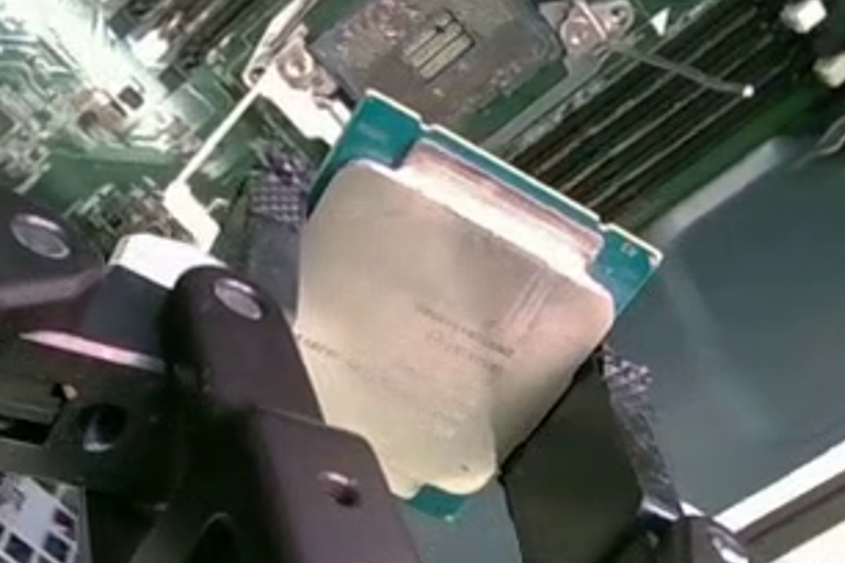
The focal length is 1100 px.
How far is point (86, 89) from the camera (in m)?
0.339
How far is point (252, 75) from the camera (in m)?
0.334
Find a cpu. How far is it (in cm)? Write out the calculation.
Position in the image: (459, 313)
Endpoints: (300, 235), (560, 391)
Size in the image = √((560 − 300)² + (391 − 235)²) = 303 px
Real size ≈ 4.2 cm
Distance = focal length × real size ÷ size in the image = 1100 × 4.2 ÷ 303 = 15.2 cm
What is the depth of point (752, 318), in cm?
29.7
